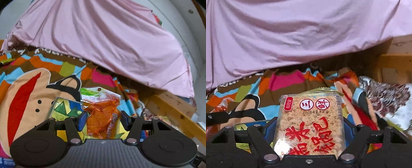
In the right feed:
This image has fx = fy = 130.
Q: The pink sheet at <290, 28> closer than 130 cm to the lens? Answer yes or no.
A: Yes
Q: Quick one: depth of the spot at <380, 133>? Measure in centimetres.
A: 7.9 cm
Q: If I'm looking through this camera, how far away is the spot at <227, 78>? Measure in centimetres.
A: 59.8 cm
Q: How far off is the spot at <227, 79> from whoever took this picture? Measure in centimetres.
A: 59.8 cm
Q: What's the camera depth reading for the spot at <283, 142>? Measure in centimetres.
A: 10.7 cm
